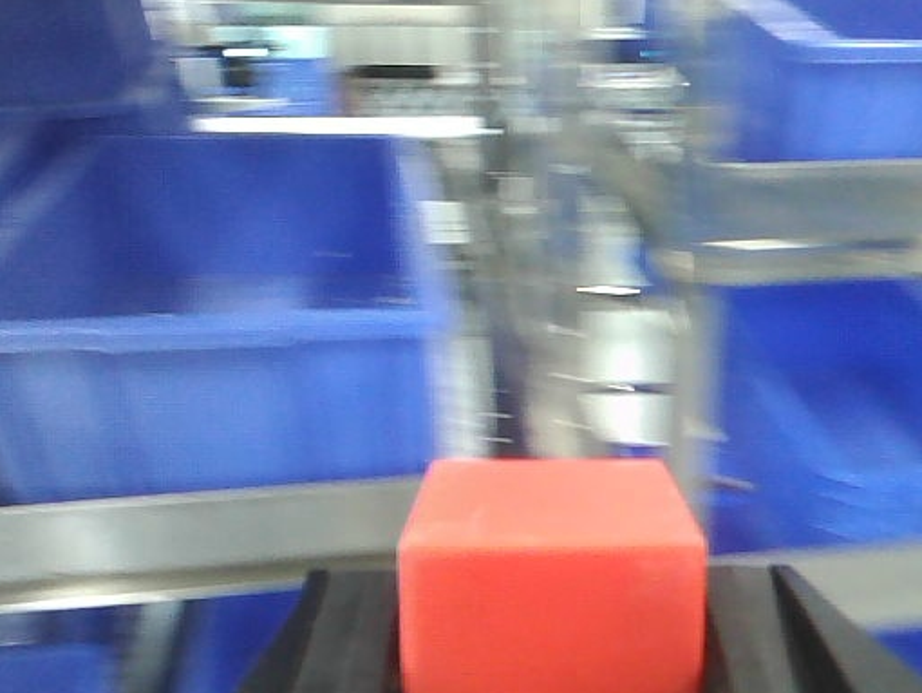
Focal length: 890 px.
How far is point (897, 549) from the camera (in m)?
0.956
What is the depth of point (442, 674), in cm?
10.0
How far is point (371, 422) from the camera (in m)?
0.693
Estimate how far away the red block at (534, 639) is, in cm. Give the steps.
Real size ≈ 3.4 cm
Opposite edges: (400, 639), (705, 639)
Size in pixels = 705 − 400 = 305 px
Distance = focal length × real size ÷ size in pixels = 890 × 3.4 ÷ 305 = 9.9 cm
